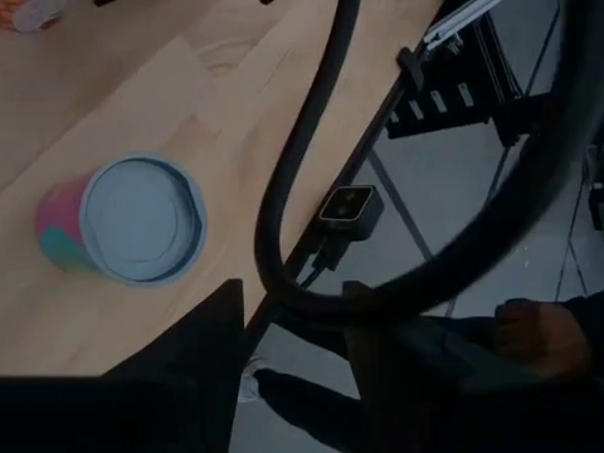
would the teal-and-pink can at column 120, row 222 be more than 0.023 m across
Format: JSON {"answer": true}
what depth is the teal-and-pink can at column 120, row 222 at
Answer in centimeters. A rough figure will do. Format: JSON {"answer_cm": 19}
